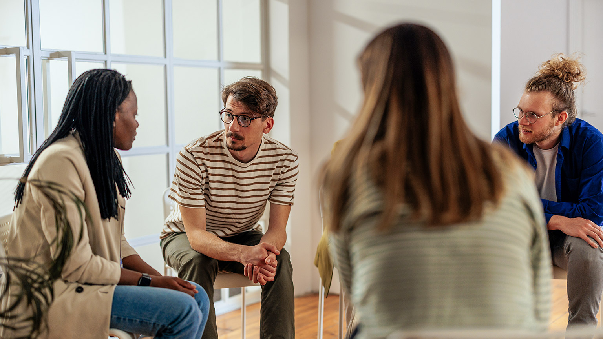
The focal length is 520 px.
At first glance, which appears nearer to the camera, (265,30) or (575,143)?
(575,143)

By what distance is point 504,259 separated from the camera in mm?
844

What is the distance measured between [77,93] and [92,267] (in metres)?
0.49

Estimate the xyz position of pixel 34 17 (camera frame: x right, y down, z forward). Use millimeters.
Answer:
(-1070, -612, 2084)

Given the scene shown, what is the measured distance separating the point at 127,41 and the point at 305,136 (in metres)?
1.21

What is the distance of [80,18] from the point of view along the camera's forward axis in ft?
7.50

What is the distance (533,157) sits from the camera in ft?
7.25

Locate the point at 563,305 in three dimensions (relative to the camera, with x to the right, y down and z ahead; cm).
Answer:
(156, 81, 309)

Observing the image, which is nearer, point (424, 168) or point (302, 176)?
point (424, 168)

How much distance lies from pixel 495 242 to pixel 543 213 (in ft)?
4.62

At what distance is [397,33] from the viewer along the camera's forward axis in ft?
3.06

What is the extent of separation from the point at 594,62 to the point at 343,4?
1.90 m

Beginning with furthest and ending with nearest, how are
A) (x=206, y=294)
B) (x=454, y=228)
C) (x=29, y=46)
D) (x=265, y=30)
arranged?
(x=265, y=30), (x=29, y=46), (x=206, y=294), (x=454, y=228)

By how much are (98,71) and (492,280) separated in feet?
4.01

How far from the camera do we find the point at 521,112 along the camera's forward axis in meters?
2.21

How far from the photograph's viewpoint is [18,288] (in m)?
1.24

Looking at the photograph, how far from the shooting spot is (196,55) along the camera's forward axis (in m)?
2.83

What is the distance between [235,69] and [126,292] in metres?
1.85

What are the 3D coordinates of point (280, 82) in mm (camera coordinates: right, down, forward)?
(-124, -522, 3129)

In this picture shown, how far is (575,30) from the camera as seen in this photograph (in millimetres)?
3217

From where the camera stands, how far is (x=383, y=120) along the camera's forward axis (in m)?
0.90

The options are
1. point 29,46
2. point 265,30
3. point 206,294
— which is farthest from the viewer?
point 265,30

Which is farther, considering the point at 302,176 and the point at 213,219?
the point at 302,176
